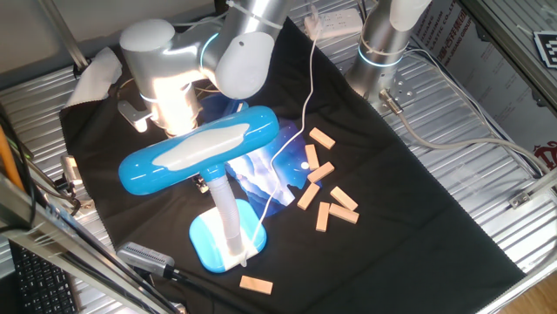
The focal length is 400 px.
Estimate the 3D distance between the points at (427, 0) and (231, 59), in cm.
53.4
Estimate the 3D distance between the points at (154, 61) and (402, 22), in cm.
58.8
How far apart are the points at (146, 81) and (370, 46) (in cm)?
60.0
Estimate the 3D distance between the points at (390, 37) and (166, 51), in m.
0.573
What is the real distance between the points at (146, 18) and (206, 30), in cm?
10.1
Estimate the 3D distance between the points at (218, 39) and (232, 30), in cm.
3.9
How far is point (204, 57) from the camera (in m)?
0.698
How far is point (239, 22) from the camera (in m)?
0.641
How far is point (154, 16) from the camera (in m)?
0.660
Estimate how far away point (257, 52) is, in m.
0.662
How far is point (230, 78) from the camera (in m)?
0.664
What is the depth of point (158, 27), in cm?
66.2
